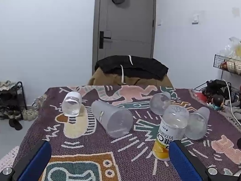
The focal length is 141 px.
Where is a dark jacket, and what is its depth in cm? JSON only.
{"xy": [131, 69], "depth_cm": 90.6}
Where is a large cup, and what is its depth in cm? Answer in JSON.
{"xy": [111, 118], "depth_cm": 35.1}
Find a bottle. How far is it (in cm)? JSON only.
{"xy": [171, 131], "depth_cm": 26.4}
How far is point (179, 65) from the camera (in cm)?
136.5
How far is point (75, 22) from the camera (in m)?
1.559
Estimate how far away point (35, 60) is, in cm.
163.2
